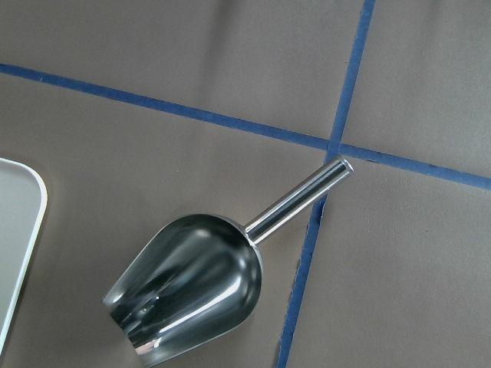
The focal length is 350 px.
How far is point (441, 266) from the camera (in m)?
0.308
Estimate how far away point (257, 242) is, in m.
0.277
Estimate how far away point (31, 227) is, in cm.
32.4
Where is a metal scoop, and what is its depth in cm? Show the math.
Pixel: (189, 287)
Opposite edges: (121, 329), (326, 192)
Apparent size = sqrt((326 - 121)^2 + (329 - 192)^2) = 247 px
True size: about 20.6 cm
Distance from the camera = focal length * true size / apparent size = 350 * 20.6 / 247 = 29.2 cm
